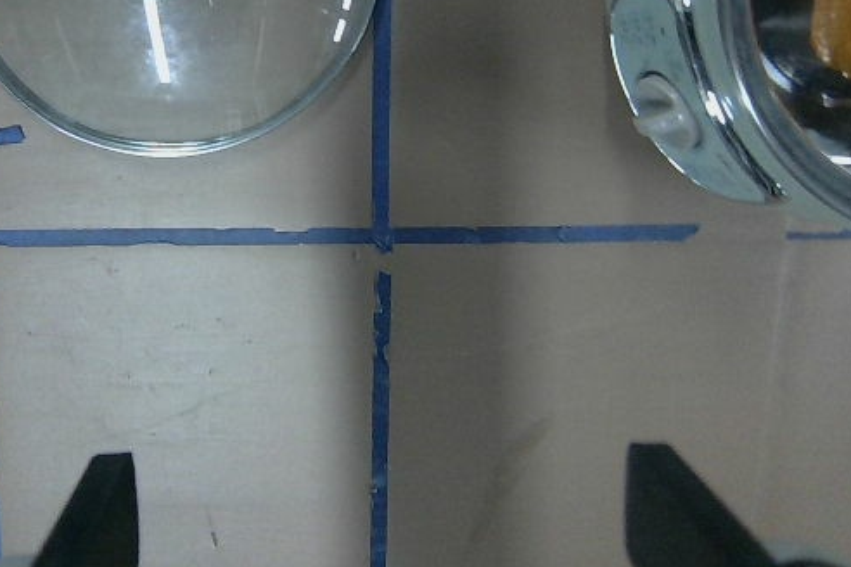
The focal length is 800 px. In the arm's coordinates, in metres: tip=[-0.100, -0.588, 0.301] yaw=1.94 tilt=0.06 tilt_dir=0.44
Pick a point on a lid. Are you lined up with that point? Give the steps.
Lid: pixel (256, 26)
Spot straight below the gripper: (332, 195)
Offset right in the picture ~ -0.042 m
Offset up in the picture ~ 0.097 m
Picture right, in the arm's axes = (cos(yaw), sin(yaw)) = (cos(1.94), sin(1.94)) = (-0.361, 0.933)
Picture up, in the arm's axes = (-sin(yaw), cos(yaw)) = (-0.933, -0.361)
Move = offset right * picture right + offset up * picture up = -0.042 * (-0.361, 0.933) + 0.097 * (-0.933, -0.361) = (-0.075, -0.074) m
New position = tip + move = (-0.100, -0.588) + (-0.075, -0.074) = (-0.175, -0.662) m
Distance to move = sqrt((-0.075)**2 + (-0.074)**2) = 0.105 m
Lined up (within 0.02 m)? 0.105 >= 0.02, so no
